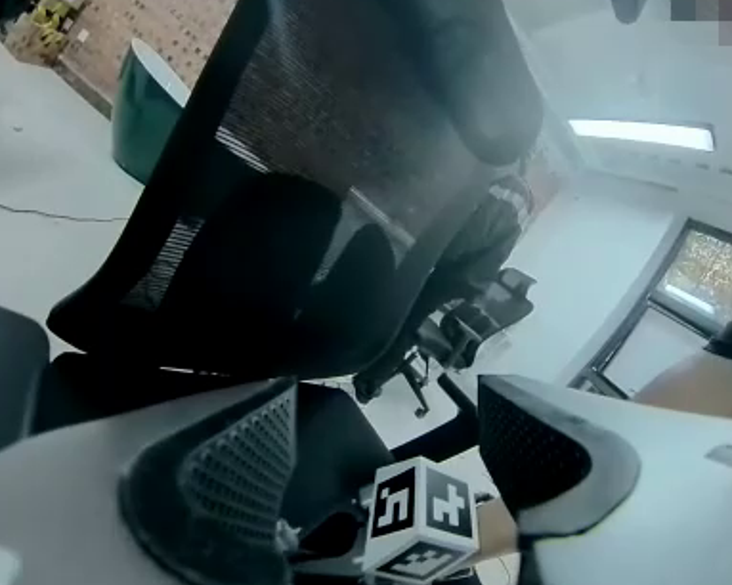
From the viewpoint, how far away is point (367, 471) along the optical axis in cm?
42.4

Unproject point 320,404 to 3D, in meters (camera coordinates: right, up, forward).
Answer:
(-0.079, -0.192, 0.491)

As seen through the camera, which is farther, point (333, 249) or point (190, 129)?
point (333, 249)

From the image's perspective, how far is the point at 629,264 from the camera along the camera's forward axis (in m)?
1.876

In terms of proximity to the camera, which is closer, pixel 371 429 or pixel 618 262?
pixel 371 429

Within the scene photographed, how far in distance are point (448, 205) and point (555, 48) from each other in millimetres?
2429

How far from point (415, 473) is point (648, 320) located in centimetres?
284.0

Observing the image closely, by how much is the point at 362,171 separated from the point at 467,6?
25.3cm

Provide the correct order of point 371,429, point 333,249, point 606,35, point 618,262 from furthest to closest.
point 618,262, point 606,35, point 371,429, point 333,249

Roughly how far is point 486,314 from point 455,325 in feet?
1.058

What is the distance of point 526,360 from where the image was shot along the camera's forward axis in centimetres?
230.4

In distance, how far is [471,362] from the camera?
178.2 centimetres

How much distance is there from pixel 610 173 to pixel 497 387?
357.3cm

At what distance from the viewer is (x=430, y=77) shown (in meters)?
0.301

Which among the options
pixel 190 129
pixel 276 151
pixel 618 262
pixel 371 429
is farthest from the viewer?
pixel 618 262

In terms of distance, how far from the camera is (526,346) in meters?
2.352

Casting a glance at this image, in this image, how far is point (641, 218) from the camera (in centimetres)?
188.9

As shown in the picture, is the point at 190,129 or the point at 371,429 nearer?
the point at 190,129

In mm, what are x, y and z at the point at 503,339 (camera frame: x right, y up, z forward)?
(1278, -471, 2559)

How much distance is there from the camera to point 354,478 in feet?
1.309

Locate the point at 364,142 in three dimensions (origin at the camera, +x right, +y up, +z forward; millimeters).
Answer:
(-4, 175, 309)

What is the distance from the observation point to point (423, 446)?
0.484 metres

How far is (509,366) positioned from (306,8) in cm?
275.1
